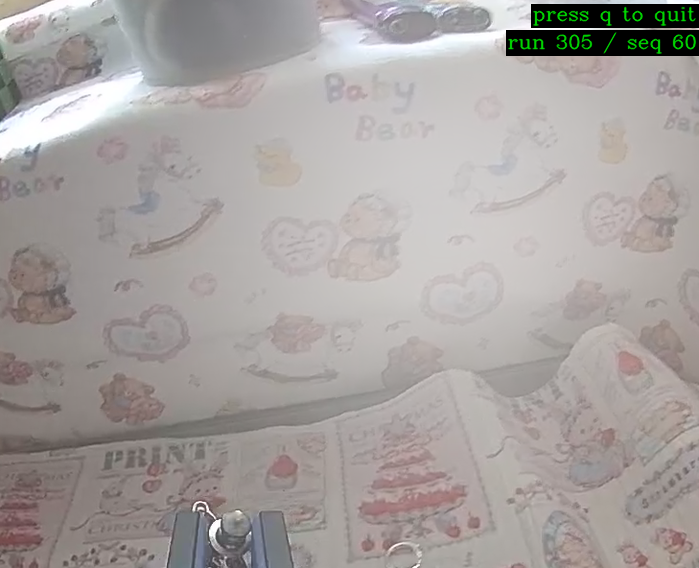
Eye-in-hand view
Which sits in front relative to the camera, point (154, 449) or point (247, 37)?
point (247, 37)
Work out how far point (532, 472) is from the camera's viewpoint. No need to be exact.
201 millimeters
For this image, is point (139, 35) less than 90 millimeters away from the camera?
no
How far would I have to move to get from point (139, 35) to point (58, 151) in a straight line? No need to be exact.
57 millimeters
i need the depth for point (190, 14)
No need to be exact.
194 millimeters
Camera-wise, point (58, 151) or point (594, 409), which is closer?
point (58, 151)
